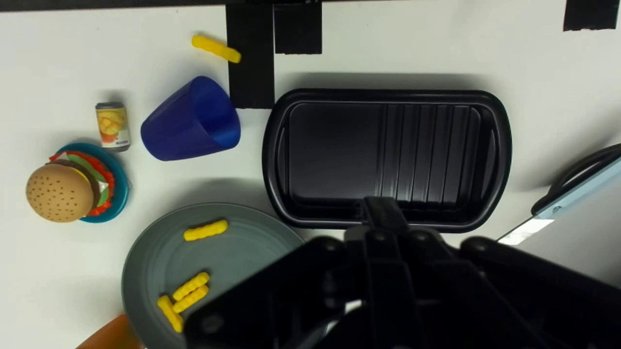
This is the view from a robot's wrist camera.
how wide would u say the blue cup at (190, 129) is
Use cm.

I'd put it at 6.5 cm.

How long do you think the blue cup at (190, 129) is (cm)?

Probably 9.9 cm.

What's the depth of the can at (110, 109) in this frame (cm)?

38.6 cm.

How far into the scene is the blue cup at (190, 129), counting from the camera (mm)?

I'd estimate 333 mm.

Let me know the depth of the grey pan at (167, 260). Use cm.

It's about 44.7 cm away.

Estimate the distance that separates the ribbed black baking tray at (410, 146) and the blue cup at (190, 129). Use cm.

They're about 23.2 cm apart.

